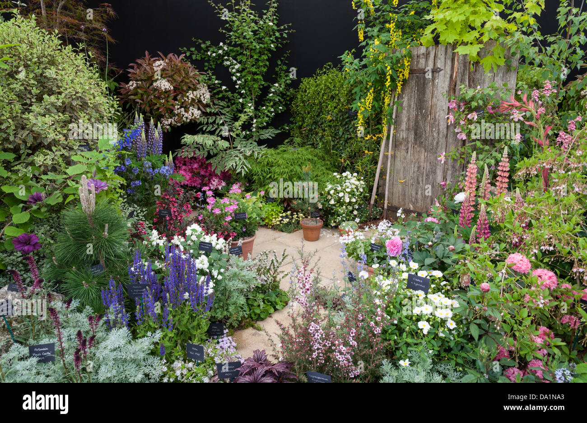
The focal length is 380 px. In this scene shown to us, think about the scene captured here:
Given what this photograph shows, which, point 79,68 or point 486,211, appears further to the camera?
point 79,68

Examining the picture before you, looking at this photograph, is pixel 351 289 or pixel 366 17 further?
pixel 366 17

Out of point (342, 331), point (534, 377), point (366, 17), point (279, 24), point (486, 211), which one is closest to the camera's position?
point (534, 377)

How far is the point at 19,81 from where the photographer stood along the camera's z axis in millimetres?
2695

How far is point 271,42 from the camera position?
5930mm

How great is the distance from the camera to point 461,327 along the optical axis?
2014 millimetres

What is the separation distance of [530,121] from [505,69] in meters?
0.68

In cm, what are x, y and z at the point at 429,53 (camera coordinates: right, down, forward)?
(154, -180, 435)

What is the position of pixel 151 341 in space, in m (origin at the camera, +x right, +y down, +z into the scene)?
(-0.78, 0.71, 2.09)

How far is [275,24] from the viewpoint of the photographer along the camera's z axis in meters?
5.97

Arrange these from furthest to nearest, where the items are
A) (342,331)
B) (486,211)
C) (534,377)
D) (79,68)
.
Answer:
(79,68), (486,211), (342,331), (534,377)

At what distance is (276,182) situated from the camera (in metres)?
5.06

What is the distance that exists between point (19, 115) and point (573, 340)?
366cm

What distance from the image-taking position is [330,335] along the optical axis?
80.4 inches

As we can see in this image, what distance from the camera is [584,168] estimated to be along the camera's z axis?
7.64 ft

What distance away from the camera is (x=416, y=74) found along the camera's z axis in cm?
449

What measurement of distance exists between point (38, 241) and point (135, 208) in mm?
1021

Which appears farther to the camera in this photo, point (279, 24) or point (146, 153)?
point (279, 24)

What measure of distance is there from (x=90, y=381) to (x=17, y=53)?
235 cm

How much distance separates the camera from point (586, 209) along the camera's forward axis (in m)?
2.12

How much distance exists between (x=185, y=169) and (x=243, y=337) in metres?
3.22

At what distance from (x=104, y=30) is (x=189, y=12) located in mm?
1416

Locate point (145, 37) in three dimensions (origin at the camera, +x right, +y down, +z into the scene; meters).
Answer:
(-2.25, -2.64, 5.79)
